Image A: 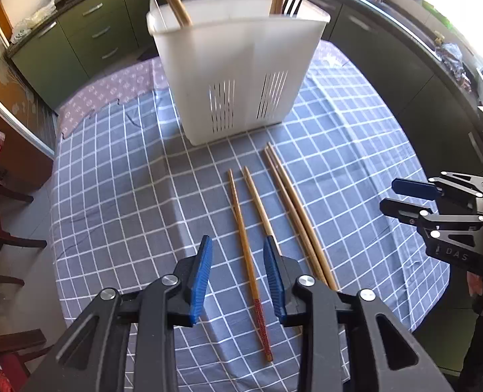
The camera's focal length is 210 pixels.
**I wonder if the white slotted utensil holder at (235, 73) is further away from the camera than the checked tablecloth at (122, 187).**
nope

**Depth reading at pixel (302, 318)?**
6.5cm

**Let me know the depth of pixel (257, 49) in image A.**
12.8cm

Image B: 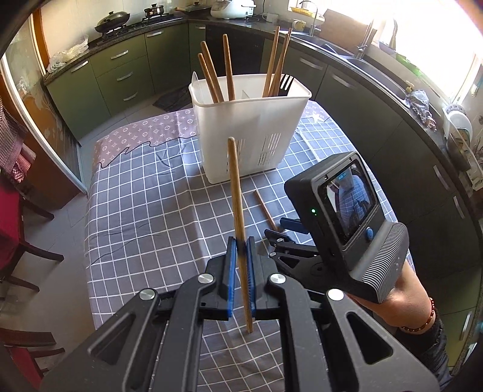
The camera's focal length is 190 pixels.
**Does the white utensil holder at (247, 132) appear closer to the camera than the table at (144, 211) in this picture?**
yep

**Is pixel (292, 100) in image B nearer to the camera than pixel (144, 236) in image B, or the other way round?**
pixel (292, 100) in image B

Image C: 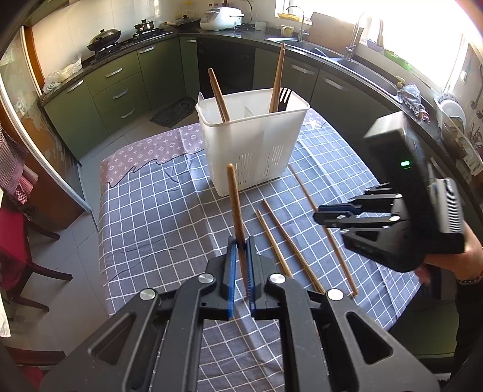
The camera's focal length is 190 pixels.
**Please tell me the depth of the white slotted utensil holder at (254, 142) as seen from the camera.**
23.0cm

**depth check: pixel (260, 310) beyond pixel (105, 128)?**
nope

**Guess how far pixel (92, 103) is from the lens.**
99.0cm

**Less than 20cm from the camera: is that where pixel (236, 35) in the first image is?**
yep

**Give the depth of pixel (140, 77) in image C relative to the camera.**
116.8cm

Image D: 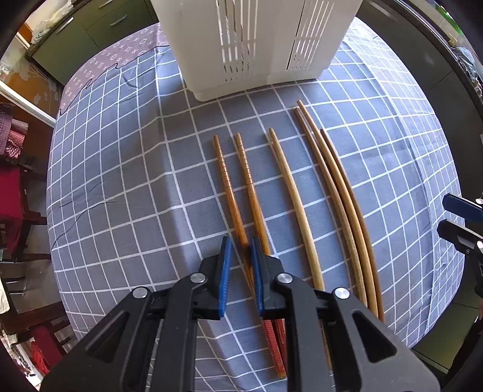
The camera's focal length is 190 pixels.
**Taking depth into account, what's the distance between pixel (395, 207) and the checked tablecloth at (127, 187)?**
24.6cm

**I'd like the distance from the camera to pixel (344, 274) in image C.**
25.3cm

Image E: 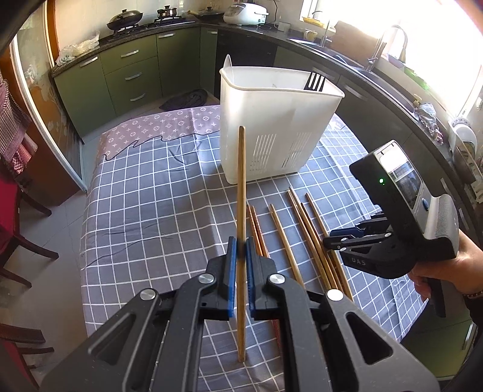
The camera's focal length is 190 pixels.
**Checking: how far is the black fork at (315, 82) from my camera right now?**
20.2cm

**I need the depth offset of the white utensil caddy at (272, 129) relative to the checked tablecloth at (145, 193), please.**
-5.9cm

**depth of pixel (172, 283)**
19.6cm

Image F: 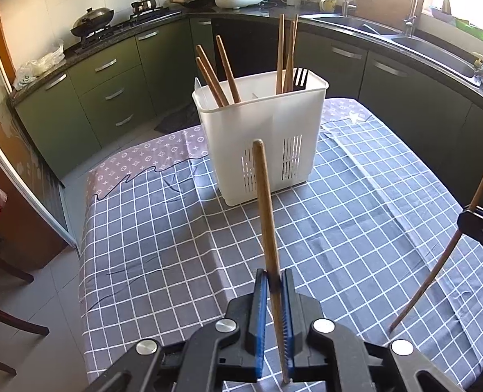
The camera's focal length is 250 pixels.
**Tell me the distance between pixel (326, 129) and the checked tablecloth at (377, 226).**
21.9cm

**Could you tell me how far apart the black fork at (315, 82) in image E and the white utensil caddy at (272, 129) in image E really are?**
10.6cm

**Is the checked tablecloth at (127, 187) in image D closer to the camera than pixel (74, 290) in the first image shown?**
yep

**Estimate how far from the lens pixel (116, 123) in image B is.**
136.2cm

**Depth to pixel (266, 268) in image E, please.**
8.8cm

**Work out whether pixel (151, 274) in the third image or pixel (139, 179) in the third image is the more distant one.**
pixel (139, 179) in the third image

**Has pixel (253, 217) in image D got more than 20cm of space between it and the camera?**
nope

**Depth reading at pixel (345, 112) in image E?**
69.4cm

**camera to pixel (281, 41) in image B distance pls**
67.6cm

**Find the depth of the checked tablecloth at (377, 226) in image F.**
30.5cm

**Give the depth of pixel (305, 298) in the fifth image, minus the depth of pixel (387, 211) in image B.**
-24.3cm

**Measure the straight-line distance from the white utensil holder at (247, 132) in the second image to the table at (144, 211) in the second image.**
19.9cm

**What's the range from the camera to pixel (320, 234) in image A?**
21.8cm

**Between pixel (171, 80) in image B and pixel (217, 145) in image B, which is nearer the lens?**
pixel (217, 145) in image B

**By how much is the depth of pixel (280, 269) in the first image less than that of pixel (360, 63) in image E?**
68.4cm

